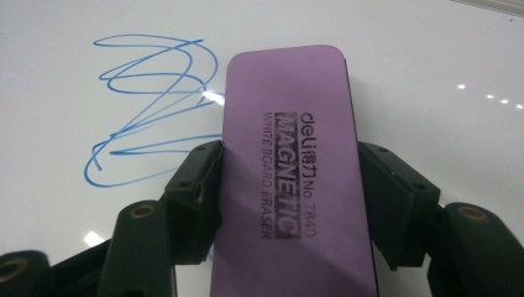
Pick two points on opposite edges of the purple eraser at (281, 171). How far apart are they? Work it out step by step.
Real span ≈ 4.4 cm
Edges: (223, 171), (359, 171)
Span in pixels = 359 − 223 = 136 px
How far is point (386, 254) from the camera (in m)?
0.076
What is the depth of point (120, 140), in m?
0.144
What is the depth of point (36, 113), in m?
0.159
